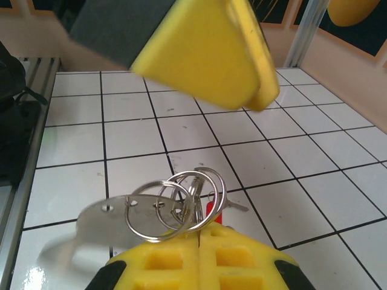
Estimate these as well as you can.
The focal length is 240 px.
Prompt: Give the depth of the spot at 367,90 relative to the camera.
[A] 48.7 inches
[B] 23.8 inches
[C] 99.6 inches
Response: [B]

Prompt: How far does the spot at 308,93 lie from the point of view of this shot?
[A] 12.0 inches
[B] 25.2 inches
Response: [B]

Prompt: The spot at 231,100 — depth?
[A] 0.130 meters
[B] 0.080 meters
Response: [B]

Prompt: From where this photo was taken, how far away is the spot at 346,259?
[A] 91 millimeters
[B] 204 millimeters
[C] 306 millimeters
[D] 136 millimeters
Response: [C]

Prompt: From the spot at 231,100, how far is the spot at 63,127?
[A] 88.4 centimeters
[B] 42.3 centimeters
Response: [B]

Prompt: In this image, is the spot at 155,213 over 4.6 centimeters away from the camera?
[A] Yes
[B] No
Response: [A]

